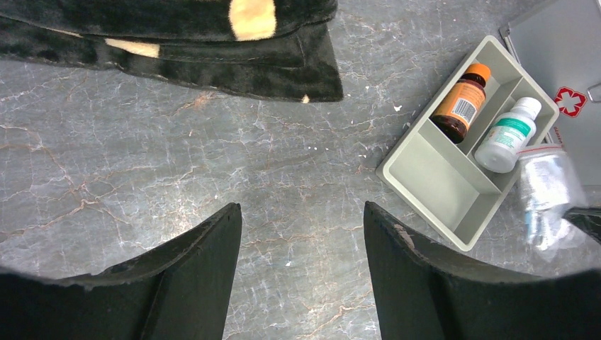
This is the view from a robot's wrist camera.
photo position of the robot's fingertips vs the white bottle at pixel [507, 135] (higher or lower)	Lower.
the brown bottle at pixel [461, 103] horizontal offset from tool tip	Right 18.1 centimeters.
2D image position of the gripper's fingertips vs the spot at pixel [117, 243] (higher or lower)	Higher.
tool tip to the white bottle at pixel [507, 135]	32.9 centimeters.
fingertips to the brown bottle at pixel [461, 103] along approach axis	19.9 centimeters.
